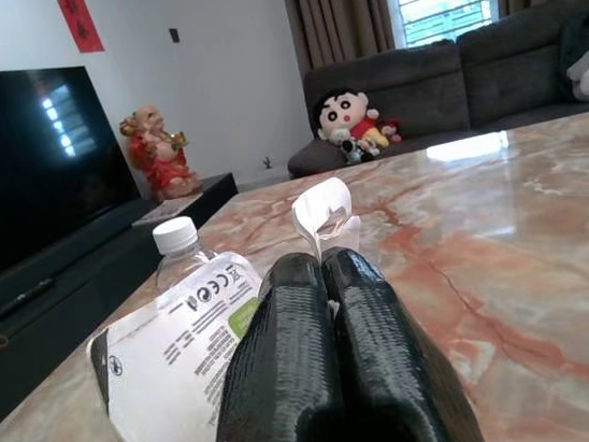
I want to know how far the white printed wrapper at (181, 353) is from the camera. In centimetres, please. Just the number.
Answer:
15.3
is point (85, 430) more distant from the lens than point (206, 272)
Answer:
Yes.
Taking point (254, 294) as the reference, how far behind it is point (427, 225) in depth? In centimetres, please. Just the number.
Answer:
33.5
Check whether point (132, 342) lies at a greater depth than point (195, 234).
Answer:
No.
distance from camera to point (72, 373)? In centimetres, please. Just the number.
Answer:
43.4
